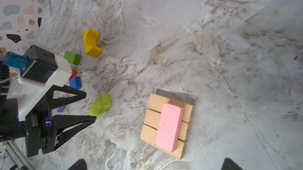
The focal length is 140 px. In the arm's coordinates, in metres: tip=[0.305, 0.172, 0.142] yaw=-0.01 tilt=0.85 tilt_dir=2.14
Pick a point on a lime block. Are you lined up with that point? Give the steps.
Lime block: at (100, 105)
Spot straight below the gripper: (199, 140)
Gap right in the picture ≈ -0.200 m
Gap up in the picture ≈ 0.057 m
Picture right, in the arm's axes = (cos(yaw), sin(yaw)) = (cos(-0.01), sin(-0.01)) = (1.000, -0.010)
Picture up, in the arm's axes = (-sin(yaw), cos(yaw)) = (0.010, 1.000)
Move = gap right * picture right + gap up * picture up = -0.200 * (1.000, -0.010) + 0.057 * (0.010, 1.000) = (-0.199, 0.059) m
Goal = tip + move = (0.305, 0.172) + (-0.199, 0.059) = (0.106, 0.231) m
Distance to move = sqrt((-0.199)^2 + 0.059^2) = 0.208 m
Lined up (within 0.02 m)? 0.208 >= 0.02, so no
